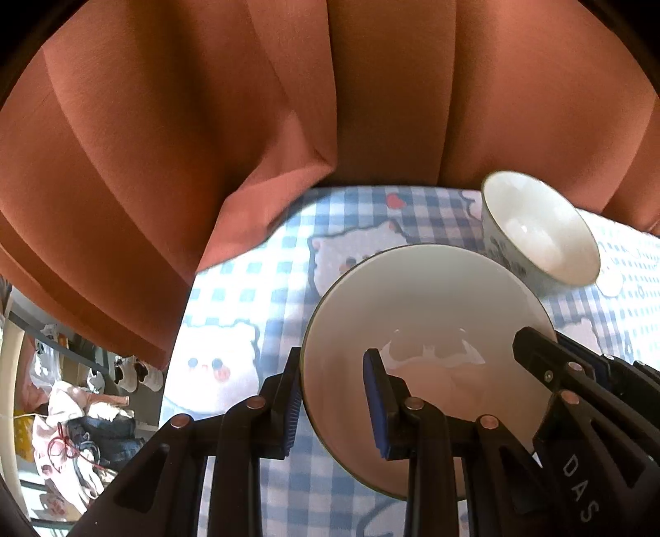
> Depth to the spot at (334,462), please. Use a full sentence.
The spot at (334,462) sits 139mm from the camera.
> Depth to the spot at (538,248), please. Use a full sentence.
The spot at (538,248) sits 178mm from the camera.
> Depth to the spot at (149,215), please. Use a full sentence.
The spot at (149,215) sits 213mm from the camera.
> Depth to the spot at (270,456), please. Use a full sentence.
The spot at (270,456) sits 63mm from the camera.
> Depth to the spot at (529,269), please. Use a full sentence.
The spot at (529,269) sits 128mm from the camera.
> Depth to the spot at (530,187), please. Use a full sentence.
The spot at (530,187) sits 169mm from the camera.
